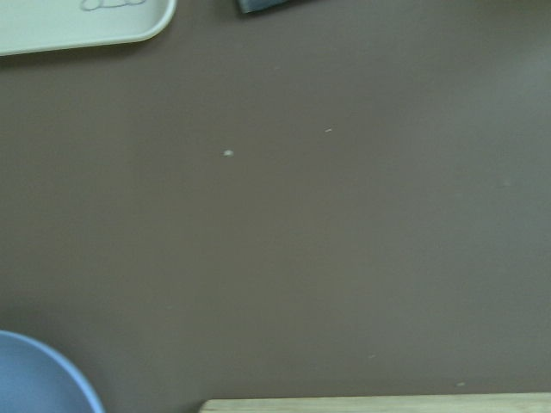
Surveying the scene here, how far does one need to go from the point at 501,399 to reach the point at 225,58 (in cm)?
33.7

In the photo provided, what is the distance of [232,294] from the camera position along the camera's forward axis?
0.33 metres

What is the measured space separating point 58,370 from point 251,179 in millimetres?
230

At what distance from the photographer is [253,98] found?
0.33 metres

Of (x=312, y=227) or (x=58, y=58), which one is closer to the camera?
(x=312, y=227)

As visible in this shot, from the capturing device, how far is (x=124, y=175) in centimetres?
33.9

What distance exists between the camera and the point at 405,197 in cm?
31.0

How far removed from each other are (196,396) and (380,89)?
0.29 metres

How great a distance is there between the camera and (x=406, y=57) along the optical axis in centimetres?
31.2

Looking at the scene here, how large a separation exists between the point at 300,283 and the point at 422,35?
217 mm

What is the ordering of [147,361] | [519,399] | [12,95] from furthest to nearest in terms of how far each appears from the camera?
[12,95] → [147,361] → [519,399]

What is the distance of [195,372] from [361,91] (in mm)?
264

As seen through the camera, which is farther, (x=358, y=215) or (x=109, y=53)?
(x=109, y=53)

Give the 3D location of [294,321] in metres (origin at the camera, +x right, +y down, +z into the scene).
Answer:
(0.014, 0.093, 0.318)

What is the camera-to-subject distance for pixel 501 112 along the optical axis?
302mm

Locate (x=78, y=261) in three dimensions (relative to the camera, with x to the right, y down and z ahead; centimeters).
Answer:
(-17.0, 4.9, 34.2)

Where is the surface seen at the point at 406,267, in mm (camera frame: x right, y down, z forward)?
(101, 48, 308)

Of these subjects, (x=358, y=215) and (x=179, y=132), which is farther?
(x=179, y=132)

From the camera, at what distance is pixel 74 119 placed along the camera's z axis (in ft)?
1.14

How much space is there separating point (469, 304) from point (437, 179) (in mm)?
97

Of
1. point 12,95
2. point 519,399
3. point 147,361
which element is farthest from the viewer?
point 12,95

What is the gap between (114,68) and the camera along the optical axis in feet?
1.12

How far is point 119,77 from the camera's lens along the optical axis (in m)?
0.34
